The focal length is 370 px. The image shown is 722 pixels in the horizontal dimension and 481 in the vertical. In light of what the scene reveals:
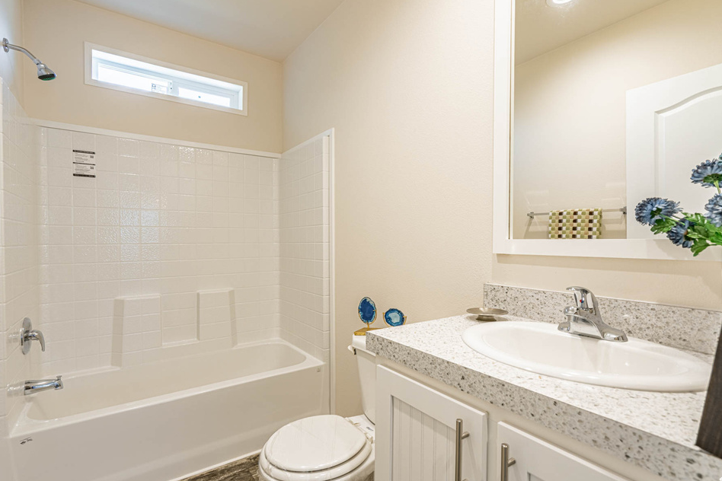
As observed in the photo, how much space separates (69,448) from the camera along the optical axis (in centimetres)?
169

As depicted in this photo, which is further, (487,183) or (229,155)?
(229,155)

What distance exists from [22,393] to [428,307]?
6.62 feet

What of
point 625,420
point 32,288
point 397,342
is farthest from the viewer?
point 32,288

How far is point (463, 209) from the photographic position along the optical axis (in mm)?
1457

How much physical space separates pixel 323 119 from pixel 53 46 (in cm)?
168

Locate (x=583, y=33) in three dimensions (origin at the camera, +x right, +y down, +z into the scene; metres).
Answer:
(0.68, -0.63, 1.13)

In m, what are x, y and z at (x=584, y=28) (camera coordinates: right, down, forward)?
(0.68, -0.65, 1.13)

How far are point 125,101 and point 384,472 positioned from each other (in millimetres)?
2709

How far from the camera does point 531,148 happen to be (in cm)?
125

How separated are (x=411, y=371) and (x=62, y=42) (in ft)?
9.33

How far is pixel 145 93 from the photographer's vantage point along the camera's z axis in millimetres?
2542

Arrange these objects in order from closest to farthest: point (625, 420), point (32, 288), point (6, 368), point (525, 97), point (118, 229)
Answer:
point (625, 420)
point (525, 97)
point (6, 368)
point (32, 288)
point (118, 229)

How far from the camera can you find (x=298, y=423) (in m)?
1.56

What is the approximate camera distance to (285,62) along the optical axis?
9.91 feet

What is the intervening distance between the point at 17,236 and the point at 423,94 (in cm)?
204

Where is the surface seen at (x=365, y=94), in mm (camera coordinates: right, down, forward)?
(27, -800, 2039)

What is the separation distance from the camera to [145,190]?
8.33ft

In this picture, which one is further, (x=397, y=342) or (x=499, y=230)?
(x=499, y=230)

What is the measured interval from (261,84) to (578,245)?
8.89 feet

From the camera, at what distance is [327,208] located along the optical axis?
238 cm

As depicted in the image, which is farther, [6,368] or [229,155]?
[229,155]

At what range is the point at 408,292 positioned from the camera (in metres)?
1.76
